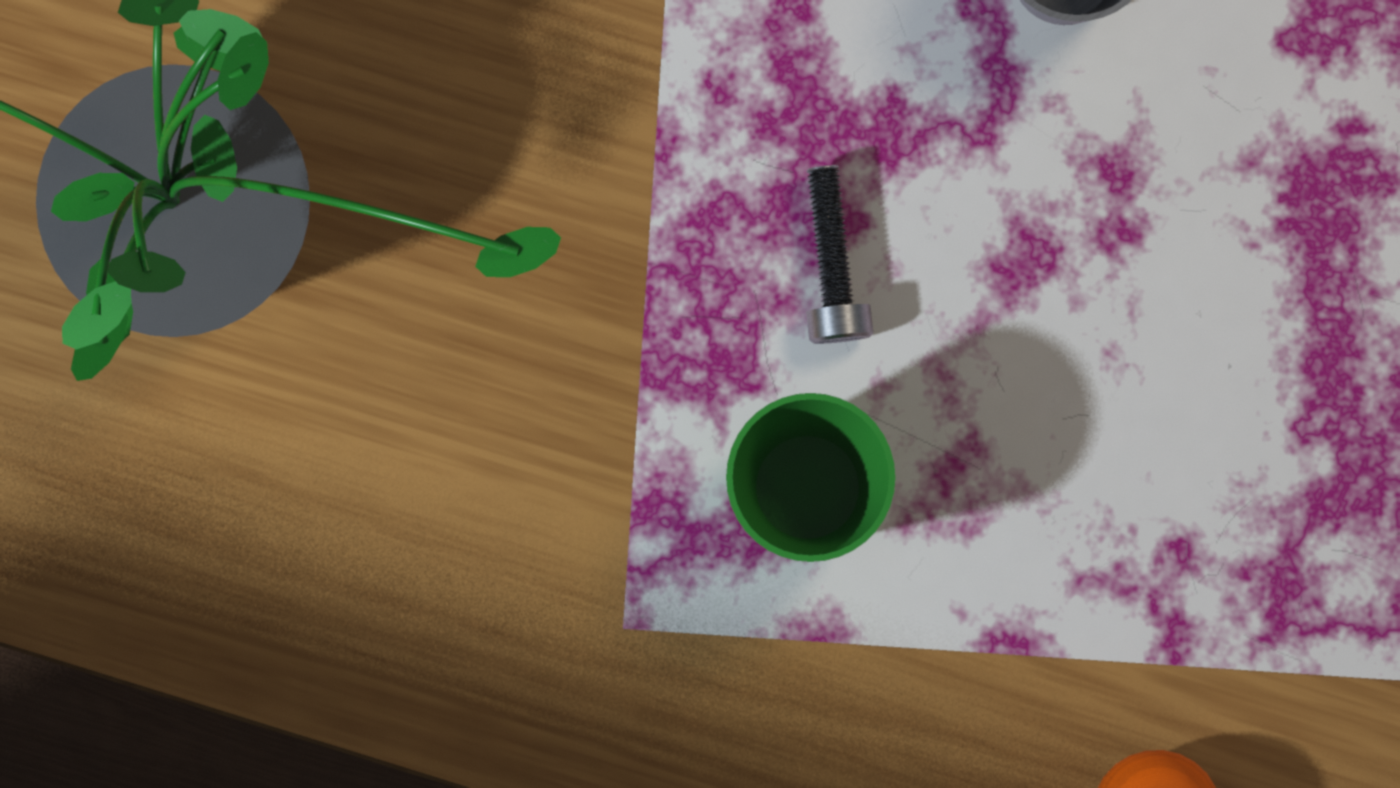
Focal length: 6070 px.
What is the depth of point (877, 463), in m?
2.794
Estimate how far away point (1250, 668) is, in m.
2.849
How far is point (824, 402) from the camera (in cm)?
277.6
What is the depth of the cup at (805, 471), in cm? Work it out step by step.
Physical size ≈ 7.7 cm
Edge pixels: (751, 417), (870, 536)
Apparent size = sqrt((870 - 751)^2 + (536 - 417)^2) = 168 px
Depth = focal length * physical size / apparent size = 6070 * 7.7 / 168 = 278.2 cm
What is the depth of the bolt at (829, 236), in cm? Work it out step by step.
Physical size ≈ 8.4 cm
Edge pixels: (822, 166), (841, 341)
Apparent size = sqrt((841 - 822)^2 + (341 - 166)^2) = 176 px
Depth = focal length * physical size / apparent size = 6070 * 8.4 / 176 = 289.7 cm
